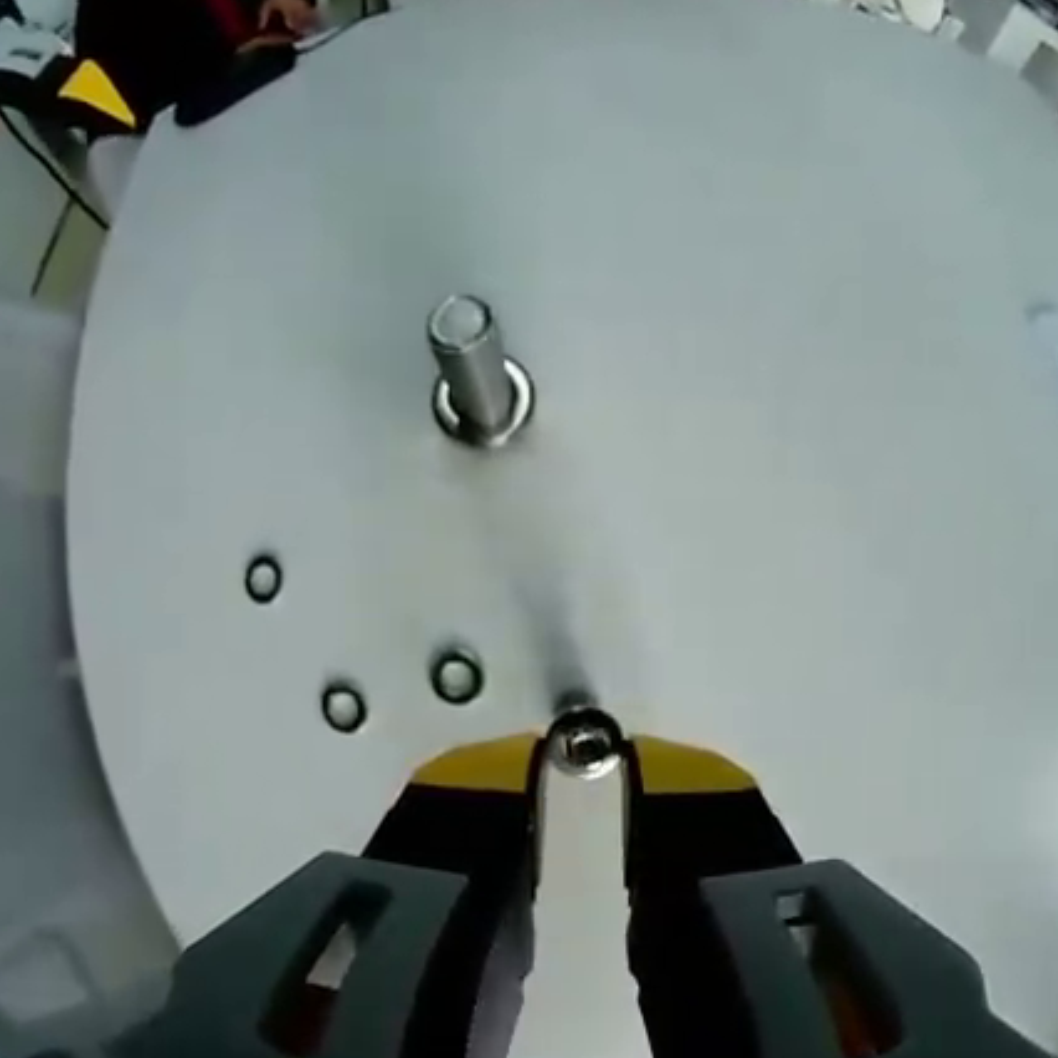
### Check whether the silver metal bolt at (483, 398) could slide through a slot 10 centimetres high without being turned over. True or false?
True

